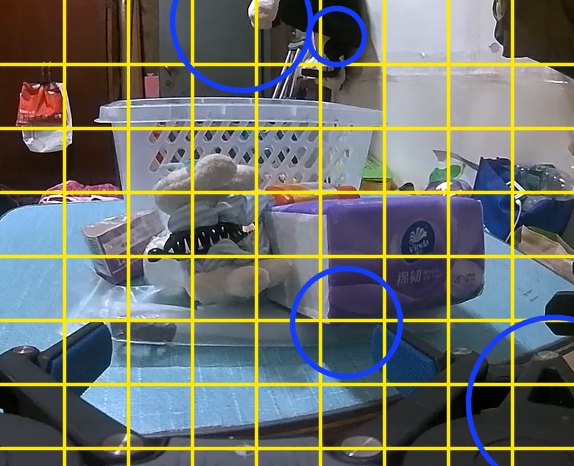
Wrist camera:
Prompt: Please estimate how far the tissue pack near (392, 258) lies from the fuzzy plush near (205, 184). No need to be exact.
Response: 0.11 metres.

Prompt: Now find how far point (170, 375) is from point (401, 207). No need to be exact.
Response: 0.16 metres.

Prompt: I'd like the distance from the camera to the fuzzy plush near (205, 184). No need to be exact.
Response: 0.23 metres.

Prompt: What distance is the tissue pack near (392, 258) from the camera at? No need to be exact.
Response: 0.21 metres.

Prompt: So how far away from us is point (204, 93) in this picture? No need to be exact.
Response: 2.66 metres.

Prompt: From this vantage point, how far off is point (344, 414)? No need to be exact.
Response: 0.19 metres.

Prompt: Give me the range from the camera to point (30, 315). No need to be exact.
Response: 0.23 metres.

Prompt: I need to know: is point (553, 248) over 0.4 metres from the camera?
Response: Yes.

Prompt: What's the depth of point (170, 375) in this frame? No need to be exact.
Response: 0.20 metres.

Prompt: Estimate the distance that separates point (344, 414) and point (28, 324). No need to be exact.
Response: 0.20 metres.

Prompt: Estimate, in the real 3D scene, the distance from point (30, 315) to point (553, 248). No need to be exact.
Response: 0.67 metres.

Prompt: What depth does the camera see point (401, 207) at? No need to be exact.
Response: 0.21 metres.

